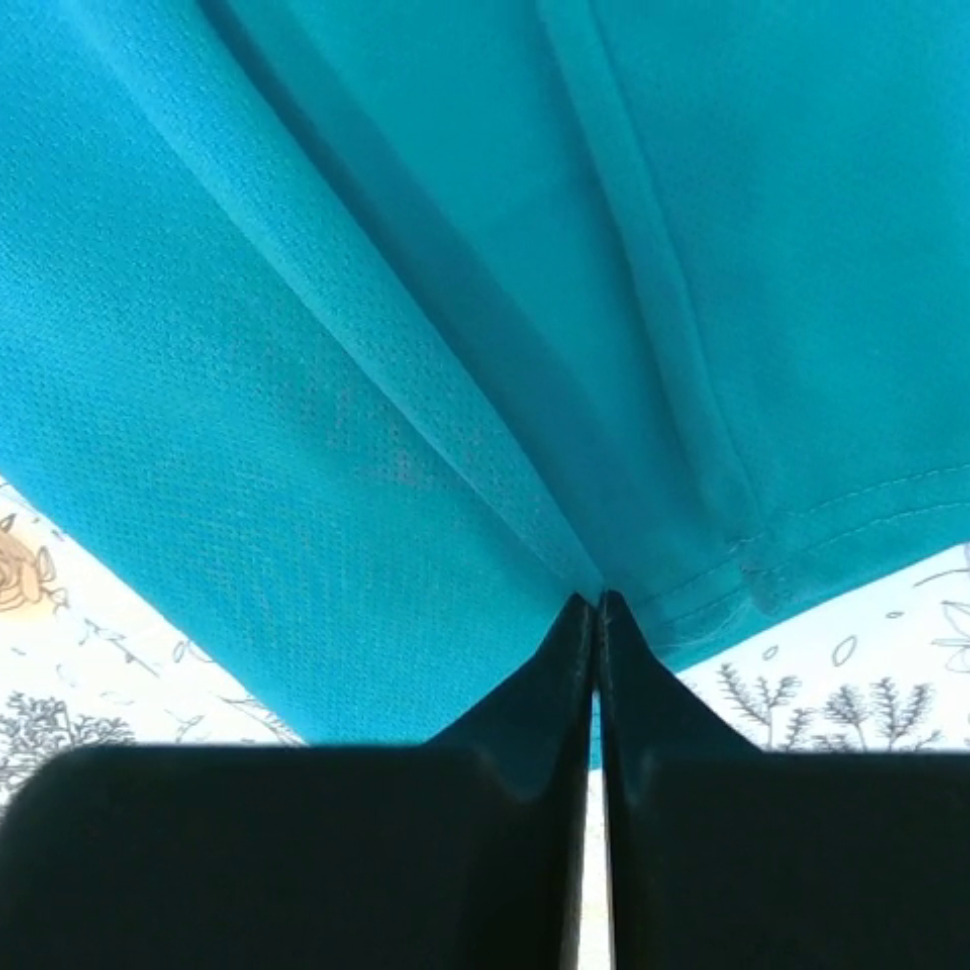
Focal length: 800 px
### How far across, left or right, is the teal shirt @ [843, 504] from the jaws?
Right by 4.7 centimeters.

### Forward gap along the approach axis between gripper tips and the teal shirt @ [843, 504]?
Approx. 1.4 centimeters.

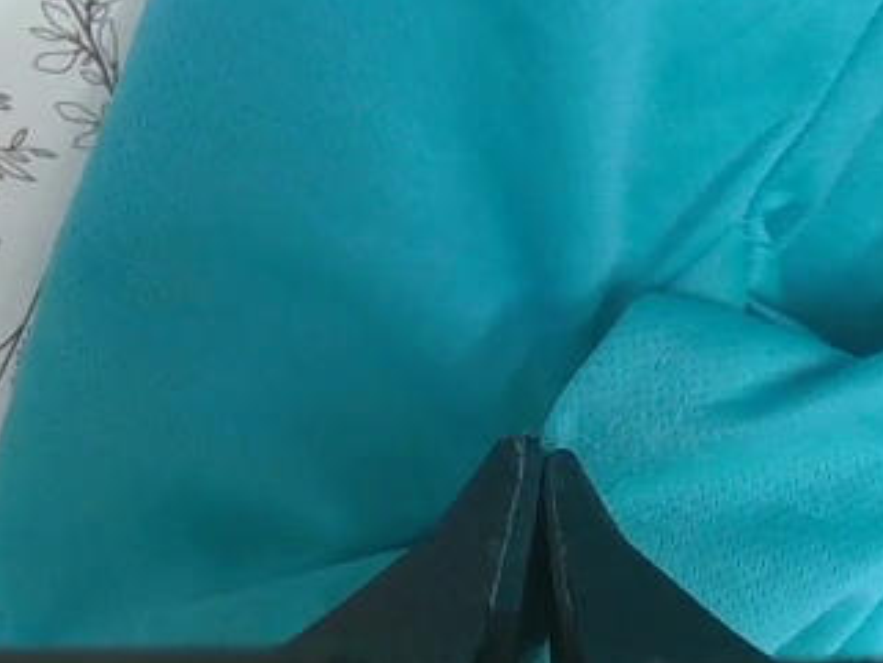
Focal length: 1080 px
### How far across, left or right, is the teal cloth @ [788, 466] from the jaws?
Right by 3.8 centimeters.

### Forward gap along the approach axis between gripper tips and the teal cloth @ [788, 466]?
Approx. 0.7 centimeters.

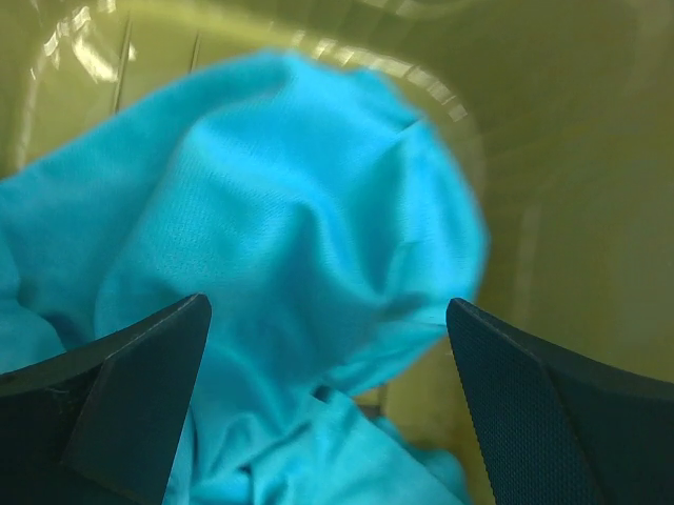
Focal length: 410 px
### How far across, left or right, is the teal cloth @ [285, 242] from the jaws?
Left by 1.4 centimeters.

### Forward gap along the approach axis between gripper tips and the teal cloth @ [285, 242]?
Approx. 1.5 centimeters.

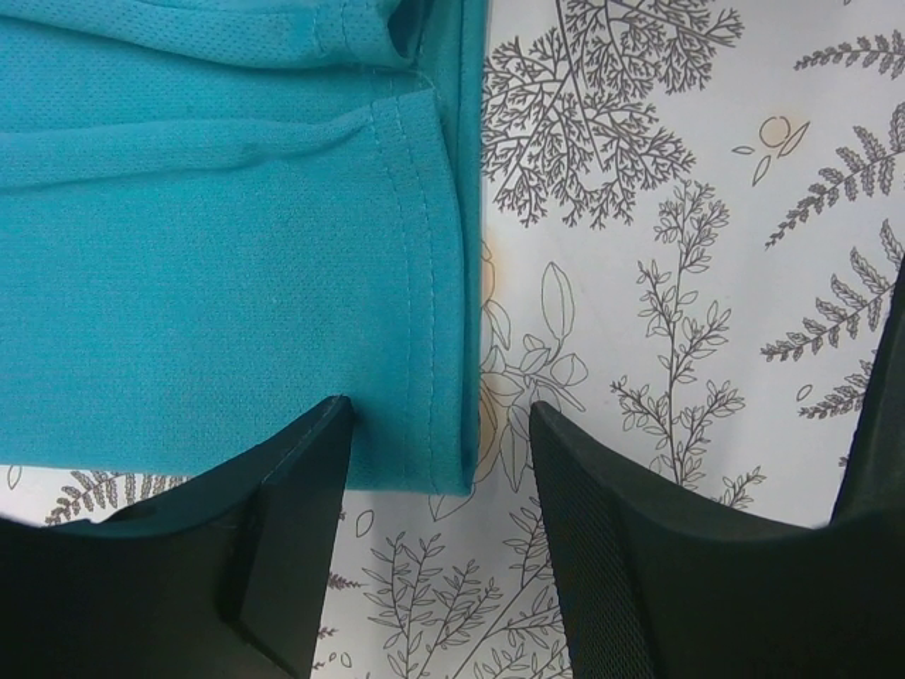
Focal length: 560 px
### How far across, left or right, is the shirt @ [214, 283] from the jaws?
Left by 6.0 centimeters.

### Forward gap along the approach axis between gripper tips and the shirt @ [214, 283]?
Approx. 2.7 centimeters.

